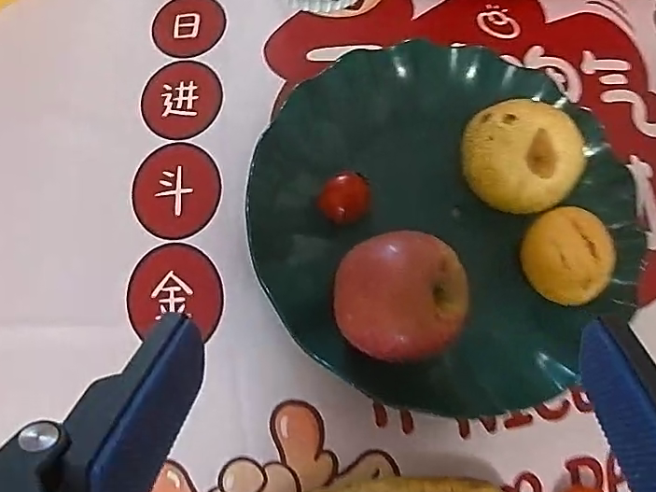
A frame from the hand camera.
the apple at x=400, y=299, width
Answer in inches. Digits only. 2.6
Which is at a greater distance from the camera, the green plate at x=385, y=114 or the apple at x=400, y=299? green plate
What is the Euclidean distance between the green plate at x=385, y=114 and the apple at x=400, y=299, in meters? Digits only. 0.143
